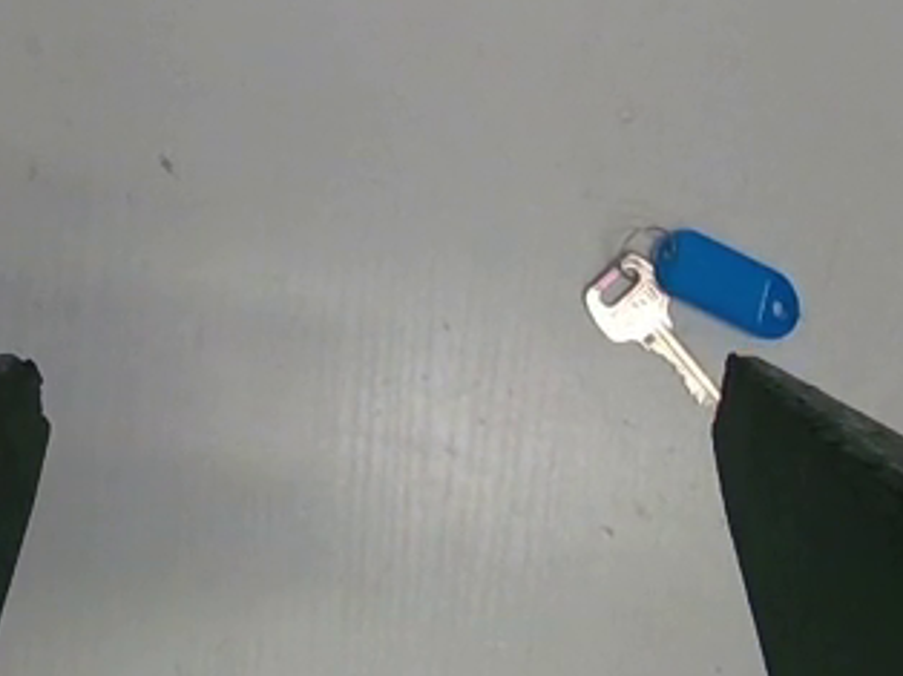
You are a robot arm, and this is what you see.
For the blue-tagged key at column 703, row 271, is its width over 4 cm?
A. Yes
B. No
B. No
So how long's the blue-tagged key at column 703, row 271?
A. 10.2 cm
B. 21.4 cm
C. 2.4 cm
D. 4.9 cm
D. 4.9 cm
